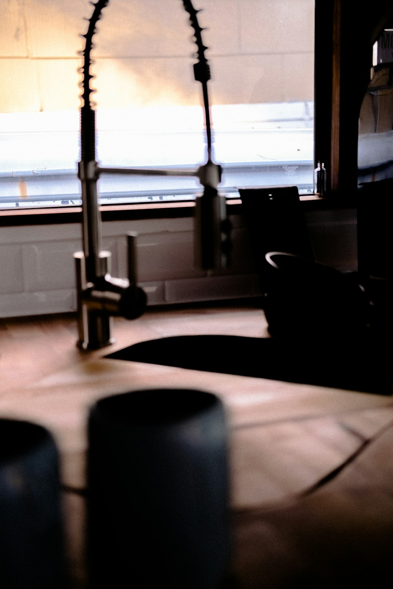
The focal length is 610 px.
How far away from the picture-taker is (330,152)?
5.96 ft

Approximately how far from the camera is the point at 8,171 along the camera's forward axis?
1.62 metres

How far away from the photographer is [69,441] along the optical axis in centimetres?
60

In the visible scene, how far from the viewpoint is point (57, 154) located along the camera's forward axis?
164 cm

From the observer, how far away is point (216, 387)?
0.77m

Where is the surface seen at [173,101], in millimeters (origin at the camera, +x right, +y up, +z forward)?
(-62, 526, 1669)

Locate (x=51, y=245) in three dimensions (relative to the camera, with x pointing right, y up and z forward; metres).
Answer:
(-0.37, 0.12, 1.55)

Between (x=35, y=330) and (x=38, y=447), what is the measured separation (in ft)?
3.41

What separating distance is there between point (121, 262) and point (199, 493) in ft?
4.18

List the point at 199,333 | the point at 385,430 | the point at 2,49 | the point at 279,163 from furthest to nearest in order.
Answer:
the point at 279,163 → the point at 2,49 → the point at 199,333 → the point at 385,430

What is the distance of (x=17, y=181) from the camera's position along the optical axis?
1622 mm

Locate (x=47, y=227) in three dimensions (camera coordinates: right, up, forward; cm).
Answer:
(-37, 17, 154)

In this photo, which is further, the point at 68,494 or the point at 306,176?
the point at 306,176

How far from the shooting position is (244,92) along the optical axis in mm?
1720

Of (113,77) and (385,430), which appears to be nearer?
(385,430)

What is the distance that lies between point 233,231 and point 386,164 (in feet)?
1.43

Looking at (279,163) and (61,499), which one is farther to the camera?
(279,163)

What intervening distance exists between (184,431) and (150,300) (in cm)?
131

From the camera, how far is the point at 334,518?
471 millimetres

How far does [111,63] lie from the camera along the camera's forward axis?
161 cm

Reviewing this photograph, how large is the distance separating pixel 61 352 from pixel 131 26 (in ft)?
3.16

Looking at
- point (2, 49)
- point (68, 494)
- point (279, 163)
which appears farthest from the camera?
point (279, 163)

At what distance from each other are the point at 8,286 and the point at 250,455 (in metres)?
1.09
